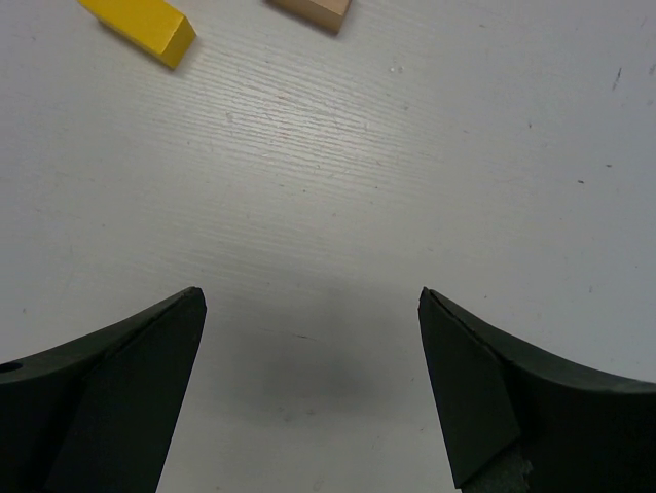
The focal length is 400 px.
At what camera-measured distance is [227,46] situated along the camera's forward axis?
0.780ft

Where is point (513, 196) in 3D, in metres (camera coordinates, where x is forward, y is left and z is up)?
(0.262, -0.121, 0.033)

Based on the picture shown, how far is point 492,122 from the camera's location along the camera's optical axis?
0.838 ft

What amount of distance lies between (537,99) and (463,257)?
0.111m

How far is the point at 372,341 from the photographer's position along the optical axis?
0.264 meters

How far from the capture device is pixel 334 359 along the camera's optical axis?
0.264 meters

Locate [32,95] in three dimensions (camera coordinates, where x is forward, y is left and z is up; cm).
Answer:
(23.2, 17.1, 8.7)

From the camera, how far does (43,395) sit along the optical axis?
0.065 metres

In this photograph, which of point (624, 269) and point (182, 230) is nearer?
point (182, 230)

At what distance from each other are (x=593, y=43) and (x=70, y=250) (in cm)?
35.1

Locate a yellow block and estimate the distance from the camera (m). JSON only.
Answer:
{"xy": [143, 23], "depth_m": 0.210}

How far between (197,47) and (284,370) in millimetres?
204

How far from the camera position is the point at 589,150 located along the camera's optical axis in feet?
0.862

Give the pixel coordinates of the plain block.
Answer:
(313, 10)

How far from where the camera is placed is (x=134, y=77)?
0.235m

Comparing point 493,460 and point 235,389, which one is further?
point 235,389

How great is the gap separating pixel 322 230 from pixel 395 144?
70mm

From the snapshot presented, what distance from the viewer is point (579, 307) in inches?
10.80
